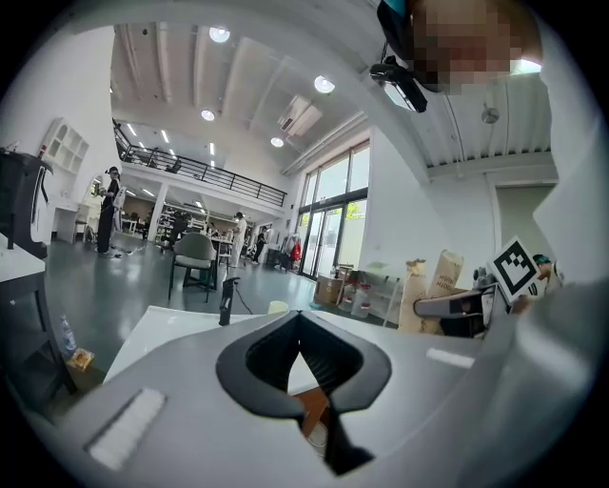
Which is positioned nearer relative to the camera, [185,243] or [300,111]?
[185,243]

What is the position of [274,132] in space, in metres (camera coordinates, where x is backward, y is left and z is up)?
(-5.694, 1.341, 5.143)

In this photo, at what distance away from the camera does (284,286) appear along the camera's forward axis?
11.118ft

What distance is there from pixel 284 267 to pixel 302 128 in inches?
227.93

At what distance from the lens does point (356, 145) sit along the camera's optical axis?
4365 mm

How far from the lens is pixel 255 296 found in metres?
2.21

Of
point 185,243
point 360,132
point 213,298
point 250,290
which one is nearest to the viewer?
point 185,243

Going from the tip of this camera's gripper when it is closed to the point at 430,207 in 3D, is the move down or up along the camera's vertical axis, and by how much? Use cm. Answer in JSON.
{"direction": "up", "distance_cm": 70.0}

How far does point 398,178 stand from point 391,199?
0.53 m

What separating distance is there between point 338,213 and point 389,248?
88.32 inches

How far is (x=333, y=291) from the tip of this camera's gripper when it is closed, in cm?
280.2

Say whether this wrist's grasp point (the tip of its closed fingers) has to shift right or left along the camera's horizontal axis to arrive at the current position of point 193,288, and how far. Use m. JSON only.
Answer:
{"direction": "left", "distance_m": 1.609}

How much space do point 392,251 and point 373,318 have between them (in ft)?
4.49

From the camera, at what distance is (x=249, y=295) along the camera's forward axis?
2.18 meters

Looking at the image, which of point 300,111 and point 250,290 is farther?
point 300,111

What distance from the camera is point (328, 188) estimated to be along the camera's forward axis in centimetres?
525.1

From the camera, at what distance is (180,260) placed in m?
1.42

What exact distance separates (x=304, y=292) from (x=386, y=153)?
4.03m

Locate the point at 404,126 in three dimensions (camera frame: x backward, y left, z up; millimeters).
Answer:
(-1477, -1467, 1672)

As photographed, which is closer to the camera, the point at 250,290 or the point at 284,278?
the point at 250,290

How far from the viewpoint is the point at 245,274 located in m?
3.62

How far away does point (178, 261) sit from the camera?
140.0 cm

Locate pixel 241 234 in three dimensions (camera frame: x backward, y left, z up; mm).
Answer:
(-4152, 1880, 214)

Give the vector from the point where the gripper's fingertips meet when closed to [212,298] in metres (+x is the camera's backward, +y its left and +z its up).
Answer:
(-1.547, 1.213, -0.704)

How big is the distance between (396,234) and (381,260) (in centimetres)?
61.7

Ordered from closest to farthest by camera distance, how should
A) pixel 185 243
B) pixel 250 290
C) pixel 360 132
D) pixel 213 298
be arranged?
pixel 185 243, pixel 213 298, pixel 250 290, pixel 360 132

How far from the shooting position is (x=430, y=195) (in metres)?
2.13
